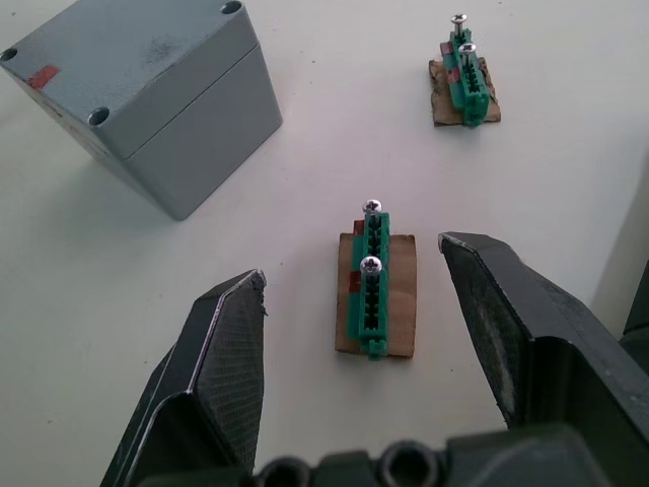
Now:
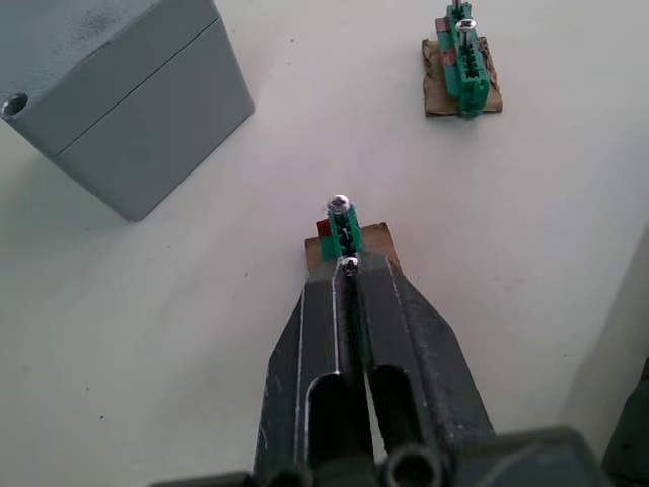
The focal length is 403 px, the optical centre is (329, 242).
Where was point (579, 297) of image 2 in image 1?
[573, 279]
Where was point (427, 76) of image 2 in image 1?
[434, 92]
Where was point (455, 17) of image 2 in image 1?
[458, 42]
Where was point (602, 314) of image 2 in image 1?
[593, 292]
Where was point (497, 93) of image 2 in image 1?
[496, 106]
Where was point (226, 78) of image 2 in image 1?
[258, 95]
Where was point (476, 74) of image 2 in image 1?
[477, 89]
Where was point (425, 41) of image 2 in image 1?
[431, 61]
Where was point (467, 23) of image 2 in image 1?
[469, 47]
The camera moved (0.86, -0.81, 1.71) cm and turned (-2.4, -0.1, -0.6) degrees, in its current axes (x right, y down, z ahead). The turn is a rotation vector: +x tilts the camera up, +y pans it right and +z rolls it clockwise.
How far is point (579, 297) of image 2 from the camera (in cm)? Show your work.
In image 1: (573, 279)
Lens distortion: small
With the camera's turn undone = (573, 279) rotated by (2.4, 0.1, 0.6) degrees = (573, 265)
Shift in y = 265 - 297 = -32 px
Pixels from centre = 265 - 242 = 23 px
Depth = (focal length × move down - pixels from centre × move ahead) / shift = (403 × (-0.81) - 23 × 1.71) / (-32) = (-326.43 - 39.33) / (-32) = -365.76 / (-32) = 11.4 cm
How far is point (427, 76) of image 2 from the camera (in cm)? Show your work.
In image 1: (434, 92)
Lens distortion: small
With the camera's turn undone = (434, 92) rotated by (2.4, 0.1, 0.6) degrees = (438, 74)
Shift in x = 438 - 427 = 11 px
Pixels from centre = 438 - 329 = 109 px
Depth = (focal length × move right - pixels from centre × move ahead) / shift = (403 × 0.86 - 109 × 1.71) / 11 = (346.58 - 186.39) / 11 = 160.19 / 11 = 14.6 cm
